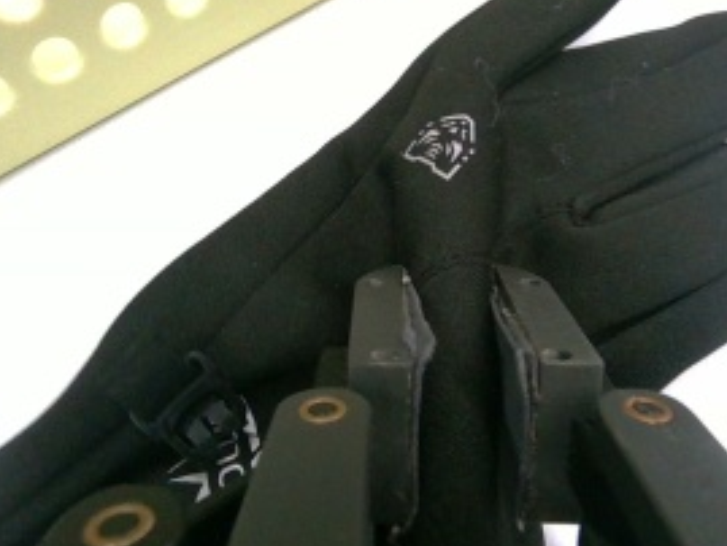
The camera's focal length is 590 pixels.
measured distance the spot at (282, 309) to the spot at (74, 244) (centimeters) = 5.6
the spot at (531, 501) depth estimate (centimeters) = 7.5
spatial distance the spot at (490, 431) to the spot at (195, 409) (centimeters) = 4.6
